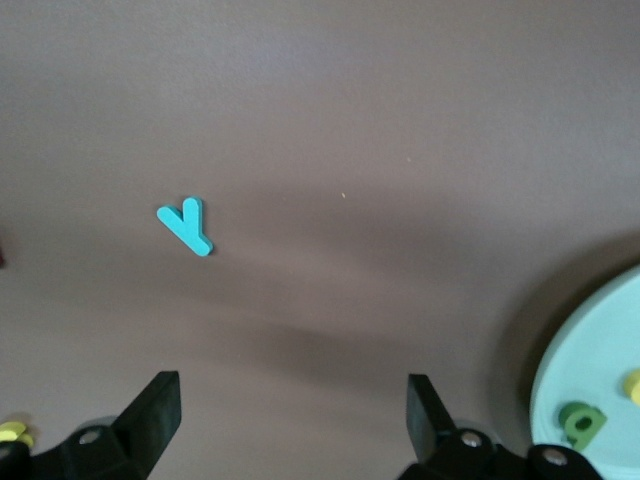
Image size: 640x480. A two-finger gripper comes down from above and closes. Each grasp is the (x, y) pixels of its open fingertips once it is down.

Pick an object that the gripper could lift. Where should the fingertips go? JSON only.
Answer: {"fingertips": [[121, 215], [254, 234]]}

